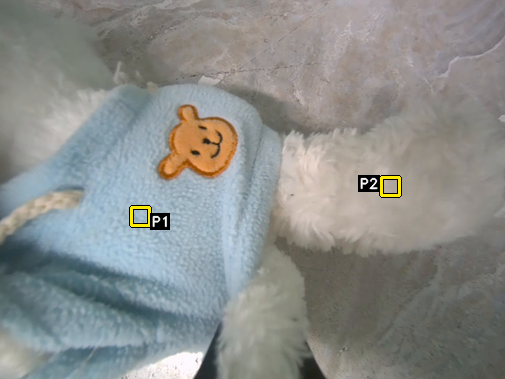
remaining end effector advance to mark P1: 11 millimeters.
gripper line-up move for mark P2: 62 millimeters to the right; 44 millimeters up.
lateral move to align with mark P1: 45 millimeters to the left.
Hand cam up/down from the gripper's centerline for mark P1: Up.
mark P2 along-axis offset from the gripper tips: 26 millimeters.
